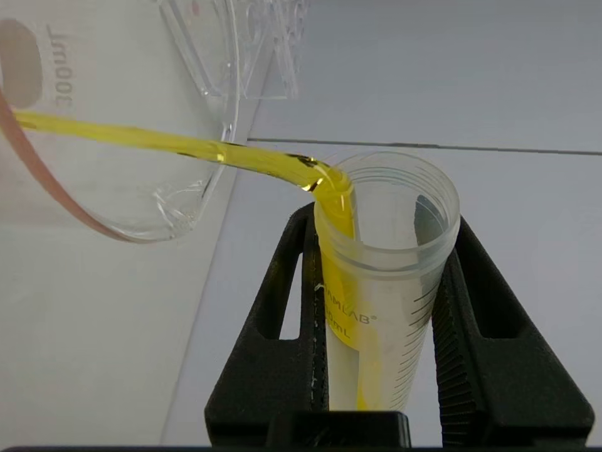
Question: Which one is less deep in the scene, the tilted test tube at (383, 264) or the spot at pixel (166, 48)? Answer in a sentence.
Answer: The tilted test tube at (383, 264) is the nearer one.

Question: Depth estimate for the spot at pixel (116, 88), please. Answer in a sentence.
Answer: I'd estimate 0.236 m.

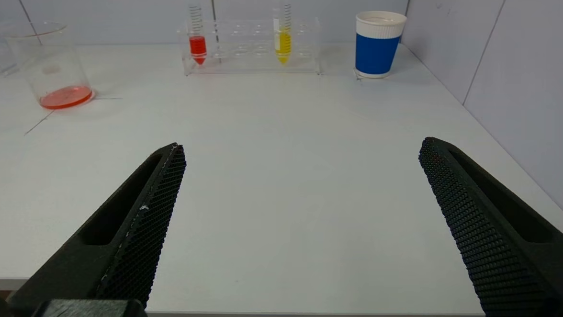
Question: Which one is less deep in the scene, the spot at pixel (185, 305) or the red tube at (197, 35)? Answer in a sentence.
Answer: The spot at pixel (185, 305) is the nearer one.

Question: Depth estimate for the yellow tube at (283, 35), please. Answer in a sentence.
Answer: I'd estimate 0.525 m.

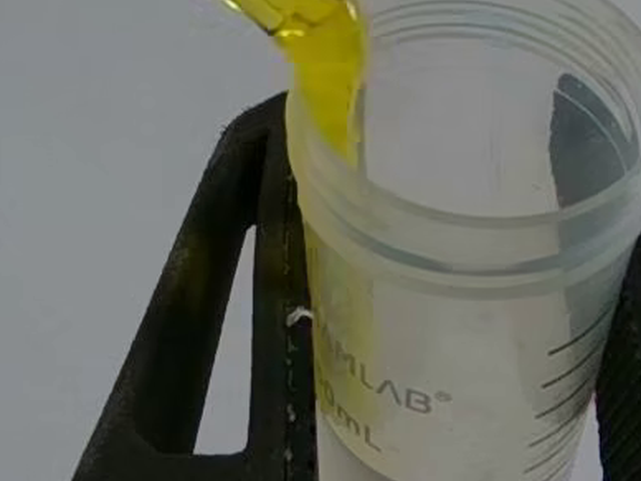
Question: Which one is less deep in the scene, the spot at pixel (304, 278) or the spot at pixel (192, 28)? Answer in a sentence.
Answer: The spot at pixel (304, 278) is the nearer one.

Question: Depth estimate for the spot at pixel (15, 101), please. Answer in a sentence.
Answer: I'd estimate 0.367 m.

